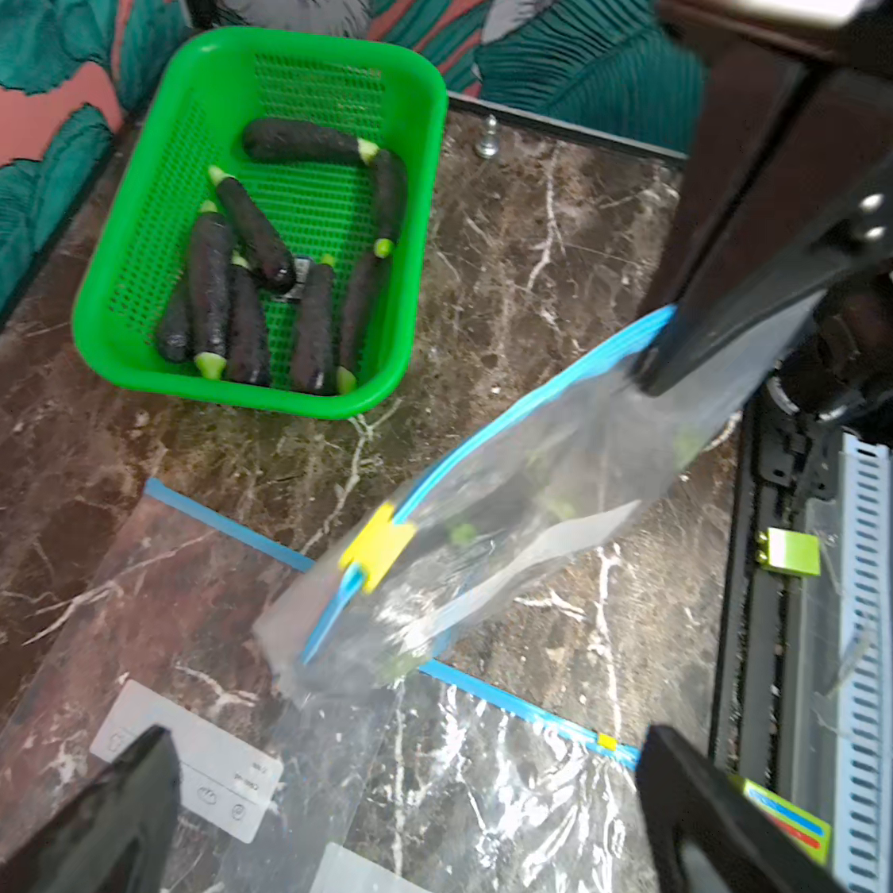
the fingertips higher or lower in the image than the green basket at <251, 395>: lower
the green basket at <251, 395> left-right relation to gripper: left
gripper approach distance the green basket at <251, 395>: 306 mm
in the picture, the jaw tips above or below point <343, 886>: above
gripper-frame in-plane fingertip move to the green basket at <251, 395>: 113 mm to the left, 55 mm down
